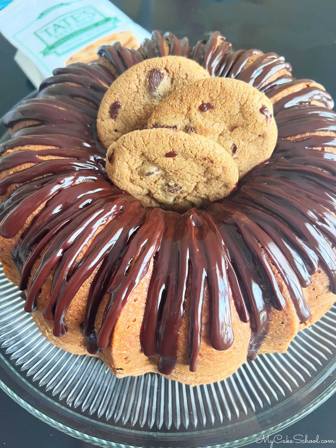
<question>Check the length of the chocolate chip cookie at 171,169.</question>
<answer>Around 7.1 cm</answer>
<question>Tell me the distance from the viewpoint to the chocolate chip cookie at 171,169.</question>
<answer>Around 26.3 cm</answer>
